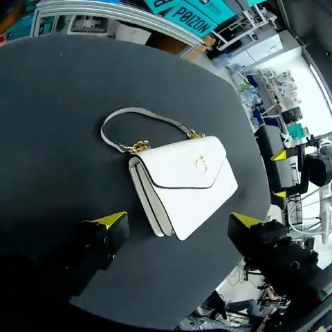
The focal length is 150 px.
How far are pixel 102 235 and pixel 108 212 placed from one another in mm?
136

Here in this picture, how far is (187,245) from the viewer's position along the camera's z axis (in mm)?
258

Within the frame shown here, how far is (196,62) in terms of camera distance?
226.6cm

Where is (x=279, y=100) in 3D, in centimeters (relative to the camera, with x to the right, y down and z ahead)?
(340.2, -200.7, 311.1)

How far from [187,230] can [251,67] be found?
15.882 feet

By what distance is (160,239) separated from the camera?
231 millimetres

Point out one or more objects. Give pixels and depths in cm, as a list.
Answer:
- thin strap [137, 110]: 26.5 cm

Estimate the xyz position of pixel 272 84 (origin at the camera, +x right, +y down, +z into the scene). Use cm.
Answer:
(328.9, -260.3, 313.6)

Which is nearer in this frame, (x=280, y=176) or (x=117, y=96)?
(x=117, y=96)

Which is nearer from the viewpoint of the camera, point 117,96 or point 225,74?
point 117,96

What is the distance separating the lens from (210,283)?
262 mm

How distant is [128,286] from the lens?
172 mm

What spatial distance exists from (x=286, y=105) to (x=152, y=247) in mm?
4923

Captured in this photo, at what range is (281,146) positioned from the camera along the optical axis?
1177mm

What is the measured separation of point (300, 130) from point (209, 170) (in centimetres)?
452.7

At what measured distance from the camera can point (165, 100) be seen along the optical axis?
0.319m

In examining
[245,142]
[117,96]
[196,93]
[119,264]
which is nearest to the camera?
[119,264]

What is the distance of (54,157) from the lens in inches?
6.45
